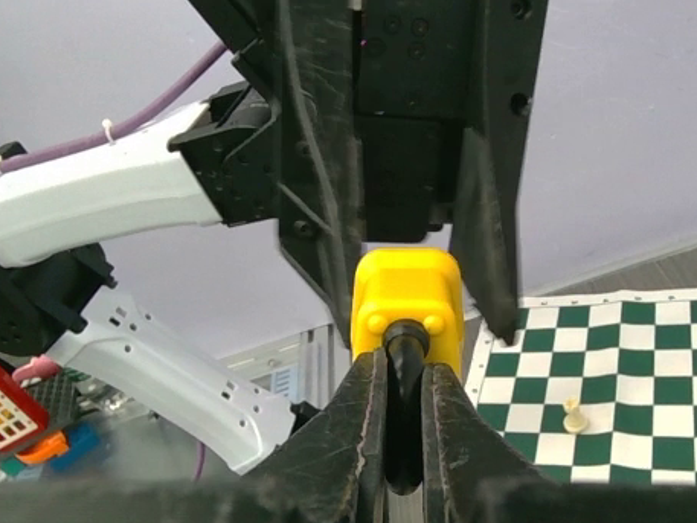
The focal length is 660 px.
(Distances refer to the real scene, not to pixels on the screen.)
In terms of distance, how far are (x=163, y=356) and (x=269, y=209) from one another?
0.675 ft

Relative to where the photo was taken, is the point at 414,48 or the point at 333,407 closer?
the point at 333,407

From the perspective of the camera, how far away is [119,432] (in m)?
0.918

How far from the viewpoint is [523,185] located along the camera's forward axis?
2.631 ft

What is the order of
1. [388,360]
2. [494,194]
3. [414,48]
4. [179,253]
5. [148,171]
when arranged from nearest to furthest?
1. [388,360]
2. [494,194]
3. [414,48]
4. [148,171]
5. [179,253]

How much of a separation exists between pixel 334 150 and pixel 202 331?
752 mm

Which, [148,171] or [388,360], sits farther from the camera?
[148,171]

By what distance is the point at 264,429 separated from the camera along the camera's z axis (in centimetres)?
54.8

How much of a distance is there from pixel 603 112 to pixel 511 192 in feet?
1.991

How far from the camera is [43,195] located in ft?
1.367

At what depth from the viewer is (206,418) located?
53.7 centimetres

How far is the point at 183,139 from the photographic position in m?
0.369

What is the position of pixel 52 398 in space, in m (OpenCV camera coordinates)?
(-0.400, 0.188, 0.935)

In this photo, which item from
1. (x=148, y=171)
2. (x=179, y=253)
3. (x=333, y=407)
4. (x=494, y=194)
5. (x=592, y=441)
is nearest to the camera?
(x=333, y=407)

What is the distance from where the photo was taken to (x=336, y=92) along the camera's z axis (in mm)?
214

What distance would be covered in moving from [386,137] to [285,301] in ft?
2.196

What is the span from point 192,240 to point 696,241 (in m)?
0.626

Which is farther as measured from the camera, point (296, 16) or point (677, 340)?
point (677, 340)

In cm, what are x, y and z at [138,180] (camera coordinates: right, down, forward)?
(-11.8, -4.6, 39.3)

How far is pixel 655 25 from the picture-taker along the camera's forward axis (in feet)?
2.270

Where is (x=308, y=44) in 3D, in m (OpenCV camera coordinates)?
(-0.012, -0.068, 0.215)

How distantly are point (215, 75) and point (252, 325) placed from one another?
0.350 m

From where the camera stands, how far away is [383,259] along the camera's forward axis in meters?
0.164
